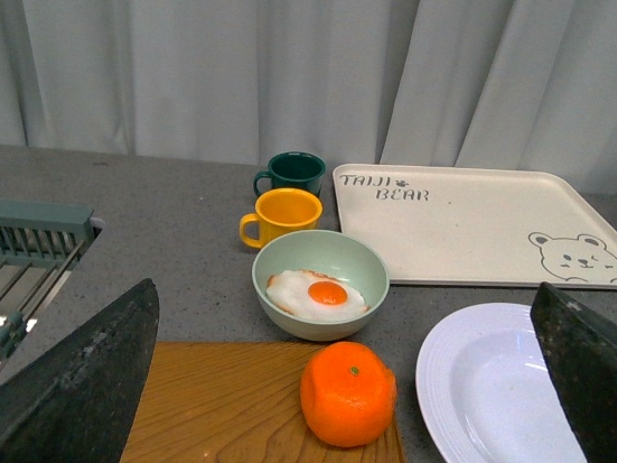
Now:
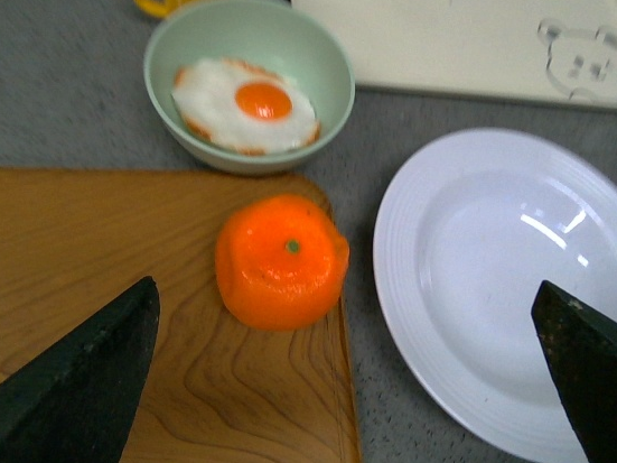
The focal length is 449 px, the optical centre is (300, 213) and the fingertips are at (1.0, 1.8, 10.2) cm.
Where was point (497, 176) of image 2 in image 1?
[511, 335]
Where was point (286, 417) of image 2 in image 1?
out of view
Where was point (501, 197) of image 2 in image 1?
[517, 352]
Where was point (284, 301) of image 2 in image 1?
[351, 409]
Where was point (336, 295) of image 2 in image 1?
[389, 409]
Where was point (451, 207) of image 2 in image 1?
[477, 360]
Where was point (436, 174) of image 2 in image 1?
[459, 334]
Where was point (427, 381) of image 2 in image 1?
out of view
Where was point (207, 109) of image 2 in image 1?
[290, 299]
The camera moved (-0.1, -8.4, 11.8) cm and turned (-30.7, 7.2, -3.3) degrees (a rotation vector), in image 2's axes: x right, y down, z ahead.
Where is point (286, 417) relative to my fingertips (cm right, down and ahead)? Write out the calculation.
Same point in image 1: out of view, so can't triangulate
Depth by eye ≈ 24.1 cm
Right of the camera = (x - centre x) · depth / focal length = (286 - 300) · 24.1 / 449 = -0.8 cm
Down from the camera = (y - centre y) · depth / focal length = (417 - 213) · 24.1 / 449 = 10.9 cm
From the fingertips = (right, down, depth) - fingertips = (-0.8, 10.9, 24.1) - (1.0, 1.8, 10.2) = (-1.8, 9.1, 13.9) cm
If I closed now, would that point be between the fingertips? no
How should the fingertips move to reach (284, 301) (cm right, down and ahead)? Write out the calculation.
Same point in image 1: (351, 409)
Lens distortion: small
Corrected for the turn = (351, 409) rotated by (30.7, -7.2, 3.3) degrees = (288, 157)
Disparity in y = 157 - 301 = -144 px
Pixels from centre = 157 - 213 = -56 px
Depth = (focal length · move down - pixels from centre · move ahead) / disparity = (449 · (-8.4) - (-56) · 11.8) / (-144) = (-3771.6 - (-660.8)) / (-144) = -3110.8 / (-144) = 21.6 cm
Right of the camera = (x - centre x) · depth / focal length = (284 - 300) · 21.6 / 449 = -0.8 cm
Down from the camera = (y - centre y) · depth / focal length = (301 - 213) · 21.6 / 449 = 4.2 cm
From the fingertips = (right, down, depth) - fingertips = (-0.8, 4.2, 21.6) - (1.0, 1.8, 10.2) = (-1.8, 2.4, 11.4) cm
If I closed now, would that point be between the fingertips? no
